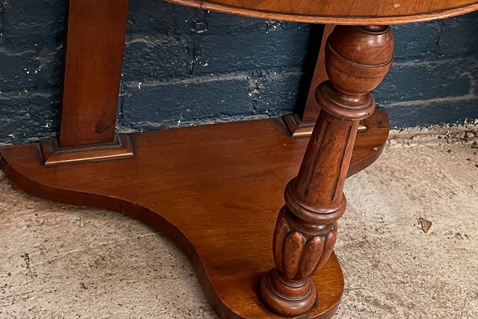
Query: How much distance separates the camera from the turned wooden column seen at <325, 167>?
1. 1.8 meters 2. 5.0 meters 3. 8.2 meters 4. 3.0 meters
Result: 1
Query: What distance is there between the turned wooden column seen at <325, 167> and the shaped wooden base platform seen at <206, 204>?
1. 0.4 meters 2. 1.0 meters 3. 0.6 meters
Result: 1
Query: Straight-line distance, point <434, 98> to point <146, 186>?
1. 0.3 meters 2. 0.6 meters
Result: 2
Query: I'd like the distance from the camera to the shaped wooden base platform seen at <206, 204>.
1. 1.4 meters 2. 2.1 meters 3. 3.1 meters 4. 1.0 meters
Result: 2
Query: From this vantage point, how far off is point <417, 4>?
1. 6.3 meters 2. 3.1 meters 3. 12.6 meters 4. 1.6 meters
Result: 4
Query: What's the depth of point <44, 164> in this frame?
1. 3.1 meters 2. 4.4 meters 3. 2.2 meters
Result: 3
